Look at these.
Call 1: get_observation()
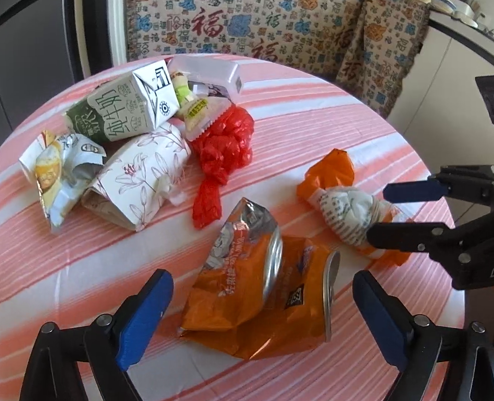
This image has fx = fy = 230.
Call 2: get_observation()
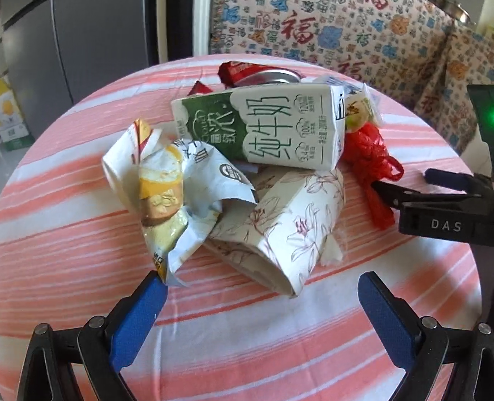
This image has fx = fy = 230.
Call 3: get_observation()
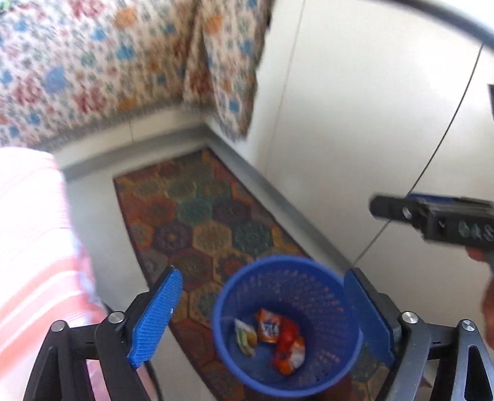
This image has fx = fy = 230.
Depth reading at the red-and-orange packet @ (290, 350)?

It's 426 millimeters away.

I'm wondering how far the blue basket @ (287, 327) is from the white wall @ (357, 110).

502 millimeters or so.

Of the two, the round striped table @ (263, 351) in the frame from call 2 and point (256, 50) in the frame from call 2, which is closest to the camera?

The round striped table @ (263, 351) in the frame from call 2 is closer to the camera.

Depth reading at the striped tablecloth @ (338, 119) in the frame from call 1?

I'd estimate 298 millimeters.

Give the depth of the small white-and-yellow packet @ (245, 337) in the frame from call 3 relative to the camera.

The camera is 440 millimeters from the small white-and-yellow packet @ (245, 337) in the frame from call 3.

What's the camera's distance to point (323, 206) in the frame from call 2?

It's 138 millimeters away.

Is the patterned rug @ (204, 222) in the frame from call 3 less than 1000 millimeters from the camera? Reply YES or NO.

YES

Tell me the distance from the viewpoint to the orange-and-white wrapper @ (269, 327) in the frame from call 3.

The depth is 454 millimeters.

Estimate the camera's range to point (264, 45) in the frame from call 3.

Around 569 millimeters.

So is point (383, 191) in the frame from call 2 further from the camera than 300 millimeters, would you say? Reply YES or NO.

NO

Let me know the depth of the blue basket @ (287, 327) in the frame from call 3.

That's 457 millimeters.

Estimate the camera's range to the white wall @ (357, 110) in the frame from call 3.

Around 425 millimeters.

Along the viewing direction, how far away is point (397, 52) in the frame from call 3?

Looks like 294 millimeters.

